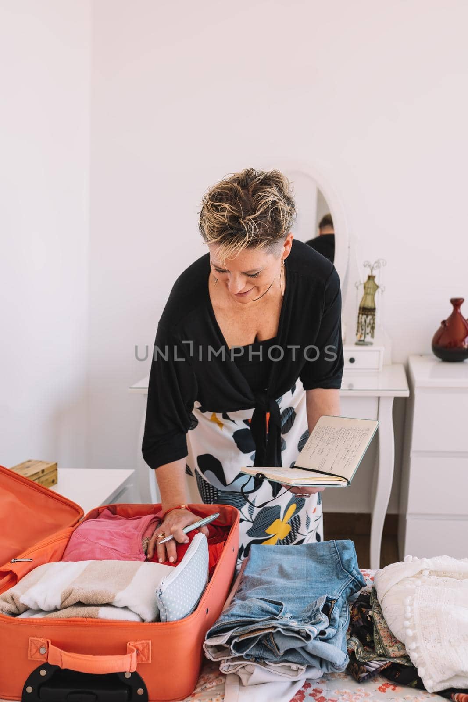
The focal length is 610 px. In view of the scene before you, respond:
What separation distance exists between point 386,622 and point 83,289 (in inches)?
89.7

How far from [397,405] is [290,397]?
1250mm

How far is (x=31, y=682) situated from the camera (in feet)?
2.74

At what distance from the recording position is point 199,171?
2.79 metres

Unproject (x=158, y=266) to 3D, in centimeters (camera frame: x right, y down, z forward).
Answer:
(-35, -39, 288)

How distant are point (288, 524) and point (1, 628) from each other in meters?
1.03

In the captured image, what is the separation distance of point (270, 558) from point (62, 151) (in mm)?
2070

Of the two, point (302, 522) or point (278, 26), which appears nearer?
point (302, 522)

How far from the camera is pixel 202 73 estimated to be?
273 cm

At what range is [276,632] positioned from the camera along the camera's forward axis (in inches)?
33.8

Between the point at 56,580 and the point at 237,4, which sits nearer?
the point at 56,580

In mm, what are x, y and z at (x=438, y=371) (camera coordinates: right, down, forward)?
(805, 80, 2414)

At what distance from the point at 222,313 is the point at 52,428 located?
1.48 m

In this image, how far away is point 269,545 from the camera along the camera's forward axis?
1137 mm

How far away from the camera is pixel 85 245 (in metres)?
2.89

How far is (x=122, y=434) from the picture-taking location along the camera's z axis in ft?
9.93

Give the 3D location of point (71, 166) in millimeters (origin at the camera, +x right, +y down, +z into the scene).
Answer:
(-712, -807, 2684)

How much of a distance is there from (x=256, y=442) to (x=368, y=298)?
1258 millimetres

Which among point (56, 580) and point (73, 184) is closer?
point (56, 580)

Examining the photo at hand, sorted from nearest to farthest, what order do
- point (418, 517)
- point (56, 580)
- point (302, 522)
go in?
point (56, 580) < point (302, 522) < point (418, 517)

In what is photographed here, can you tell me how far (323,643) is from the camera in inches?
33.4

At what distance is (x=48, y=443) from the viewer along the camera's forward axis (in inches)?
103

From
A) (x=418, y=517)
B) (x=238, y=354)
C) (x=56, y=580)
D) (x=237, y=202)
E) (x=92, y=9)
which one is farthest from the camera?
(x=92, y=9)
